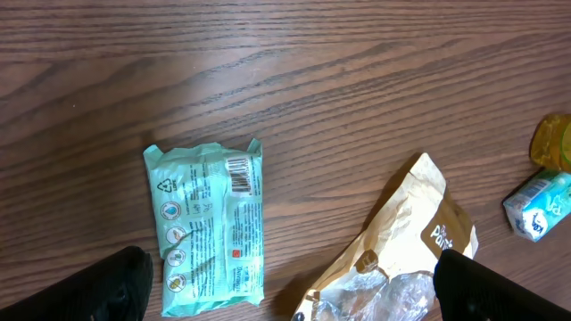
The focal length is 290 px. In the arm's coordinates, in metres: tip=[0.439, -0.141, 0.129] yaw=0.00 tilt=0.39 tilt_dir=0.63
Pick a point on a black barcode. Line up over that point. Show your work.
Black barcode: pixel (238, 164)
Going straight down, the gripper lands at: (232, 174)
Error right in the picture ~ 0.004 m
Error up in the picture ~ 0.006 m
Picture right, in the arm's axes = (cos(yaw), sin(yaw)) = (cos(0.00), sin(0.00)) = (1.000, 0.000)
Picture up, in the arm's axes = (-sin(yaw), cos(yaw)) = (0.000, 1.000)
Move = error right * picture right + error up * picture up = 0.004 * (1.000, 0.000) + 0.006 * (0.000, 1.000) = (0.004, 0.006) m
Target = tip + move = (0.439, -0.141) + (0.004, 0.006) = (0.443, -0.135) m
Length of the move = sqrt(0.004**2 + 0.006**2) = 0.007 m
Already lined up (within 0.02 m)? 0.007 < 0.02, so yes
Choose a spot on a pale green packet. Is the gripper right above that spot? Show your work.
Pale green packet: pixel (205, 177)
Going straight down, the gripper lands at: (232, 174)
Error right in the picture ~ -0.019 m
Error up in the picture ~ -0.001 m
Picture right, in the arm's axes = (cos(yaw), sin(yaw)) = (cos(0.00), sin(0.00)) = (1.000, 0.000)
Picture up, in the arm's axes = (-sin(yaw), cos(yaw)) = (0.000, 1.000)
Move = error right * picture right + error up * picture up = -0.019 * (1.000, 0.000) + (-0.001) * (0.000, 1.000) = (-0.019, -0.001) m
Target = tip + move = (0.439, -0.141) + (-0.019, -0.001) = (0.420, -0.142) m
Length of the move = sqrt((-0.019)**2 + (-0.001)**2) = 0.019 m
Lined up (within 0.02 m)? 0.019 < 0.02, so yes
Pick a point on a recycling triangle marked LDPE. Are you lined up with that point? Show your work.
Recycling triangle marked LDPE: pixel (165, 185)
Going straight down, the gripper lands at: (232, 174)
Error right in the picture ~ -0.044 m
Error up in the picture ~ -0.004 m
Picture right, in the arm's axes = (cos(yaw), sin(yaw)) = (cos(0.00), sin(0.00)) = (1.000, 0.000)
Picture up, in the arm's axes = (-sin(yaw), cos(yaw)) = (0.000, 1.000)
Move = error right * picture right + error up * picture up = -0.044 * (1.000, 0.000) + (-0.004) * (0.000, 1.000) = (-0.044, -0.004) m
Target = tip + move = (0.439, -0.141) + (-0.044, -0.004) = (0.395, -0.145) m
Length of the move = sqrt((-0.044)**2 + (-0.004)**2) = 0.044 m
Lined up (within 0.02 m)? 0.044 >= 0.02, so no
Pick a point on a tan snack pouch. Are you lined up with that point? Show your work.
Tan snack pouch: pixel (373, 288)
Going straight down, the gripper lands at: (232, 174)
Error right in the picture ~ 0.121 m
Error up in the picture ~ -0.116 m
Picture right, in the arm's axes = (cos(yaw), sin(yaw)) = (cos(0.00), sin(0.00)) = (1.000, 0.000)
Picture up, in the arm's axes = (-sin(yaw), cos(yaw)) = (0.000, 1.000)
Move = error right * picture right + error up * picture up = 0.121 * (1.000, 0.000) + (-0.116) * (0.000, 1.000) = (0.121, -0.116) m
Target = tip + move = (0.439, -0.141) + (0.121, -0.116) = (0.560, -0.257) m
Length of the move = sqrt(0.121**2 + (-0.116)**2) = 0.168 m
Lined up (within 0.02 m)? 0.168 >= 0.02, so no
